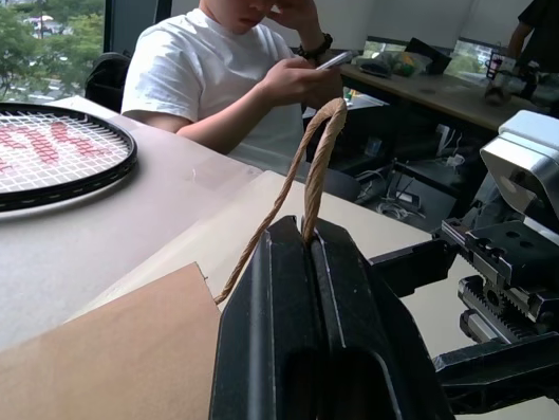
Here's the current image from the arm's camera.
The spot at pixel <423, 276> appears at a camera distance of 8 inches.
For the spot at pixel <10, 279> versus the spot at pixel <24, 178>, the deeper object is the spot at pixel <24, 178>.
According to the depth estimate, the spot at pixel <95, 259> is 15 inches from the camera.
